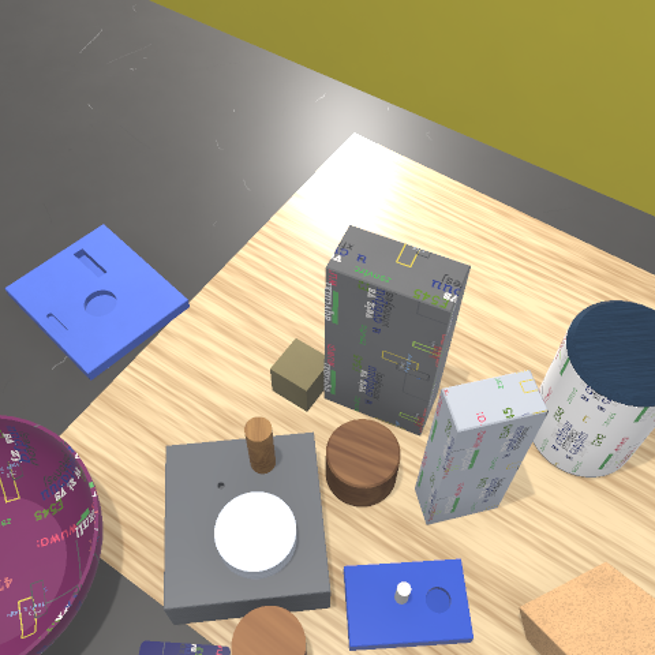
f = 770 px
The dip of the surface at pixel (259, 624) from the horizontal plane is 0°.
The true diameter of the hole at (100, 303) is 0.025 m.
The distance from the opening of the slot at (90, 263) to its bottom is 0.008 m.
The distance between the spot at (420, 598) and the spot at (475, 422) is 0.139 m.
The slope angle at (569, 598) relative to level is 39°.
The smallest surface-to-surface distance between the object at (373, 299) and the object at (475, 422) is 0.036 m.
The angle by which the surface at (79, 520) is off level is 45°.
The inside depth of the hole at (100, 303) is 0.006 m.
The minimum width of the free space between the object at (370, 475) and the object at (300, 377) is 0.036 m.
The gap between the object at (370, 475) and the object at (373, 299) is 0.018 m.
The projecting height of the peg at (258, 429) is 0.047 m.
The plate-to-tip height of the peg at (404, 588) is 0.019 m.
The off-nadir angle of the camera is 34°.
